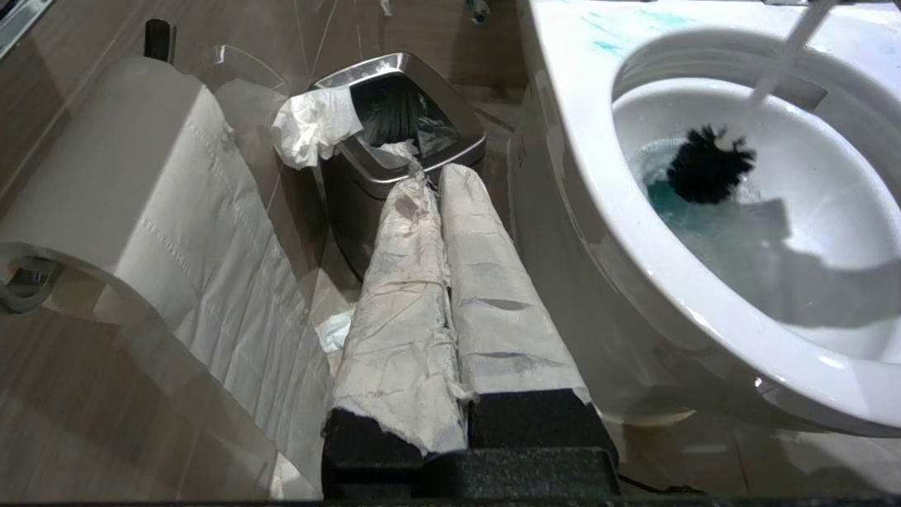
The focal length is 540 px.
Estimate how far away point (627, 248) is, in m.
0.43
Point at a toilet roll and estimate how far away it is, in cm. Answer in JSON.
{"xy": [138, 207], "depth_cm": 21.7}
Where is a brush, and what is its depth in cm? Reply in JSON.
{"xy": [712, 161], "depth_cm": 62.7}
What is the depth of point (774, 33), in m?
0.59
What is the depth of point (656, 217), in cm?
44.3
